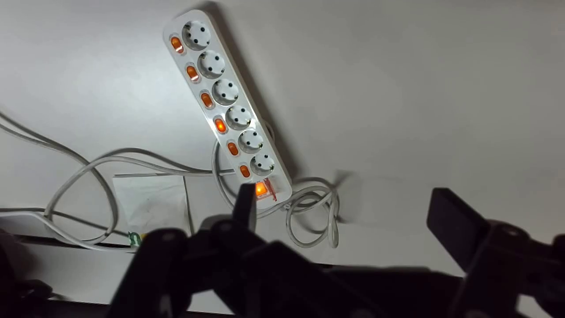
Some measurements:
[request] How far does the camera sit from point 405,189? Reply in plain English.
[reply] Maybe 59.6 centimetres.
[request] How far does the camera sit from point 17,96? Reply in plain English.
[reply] Maybe 51.1 centimetres.
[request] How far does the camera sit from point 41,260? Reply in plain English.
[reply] Maybe 65.7 centimetres.
